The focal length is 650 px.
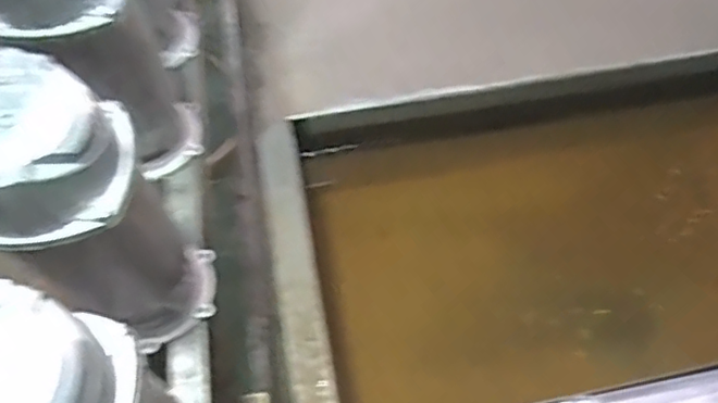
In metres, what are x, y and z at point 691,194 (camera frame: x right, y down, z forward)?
(0.499, -0.010, 0.936)

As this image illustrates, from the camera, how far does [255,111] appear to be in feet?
6.058

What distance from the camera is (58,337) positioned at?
0.394 m

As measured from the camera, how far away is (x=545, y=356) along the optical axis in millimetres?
853

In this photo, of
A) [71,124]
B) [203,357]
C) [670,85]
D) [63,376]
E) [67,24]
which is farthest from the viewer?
[670,85]

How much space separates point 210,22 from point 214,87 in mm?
431

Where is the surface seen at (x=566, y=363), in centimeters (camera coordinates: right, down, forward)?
(28.3, 22.1, 84.5)

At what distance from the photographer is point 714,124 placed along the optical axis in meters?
0.950

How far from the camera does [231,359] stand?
4.656 feet

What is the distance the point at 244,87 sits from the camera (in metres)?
1.849

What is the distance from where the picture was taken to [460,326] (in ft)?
2.962

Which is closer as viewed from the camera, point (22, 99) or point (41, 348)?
point (41, 348)

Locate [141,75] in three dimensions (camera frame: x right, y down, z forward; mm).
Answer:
(-227, -130, 720)

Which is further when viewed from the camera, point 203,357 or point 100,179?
point 203,357

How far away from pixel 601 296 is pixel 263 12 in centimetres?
175.9

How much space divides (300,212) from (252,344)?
648 mm

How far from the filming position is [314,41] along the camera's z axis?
92.85 inches

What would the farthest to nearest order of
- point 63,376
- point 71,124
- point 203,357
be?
1. point 203,357
2. point 71,124
3. point 63,376

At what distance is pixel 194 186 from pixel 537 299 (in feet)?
1.575

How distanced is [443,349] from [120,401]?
0.570 metres

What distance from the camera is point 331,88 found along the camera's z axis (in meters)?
2.360

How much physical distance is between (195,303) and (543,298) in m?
0.470

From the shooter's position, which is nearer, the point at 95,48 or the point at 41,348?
the point at 41,348
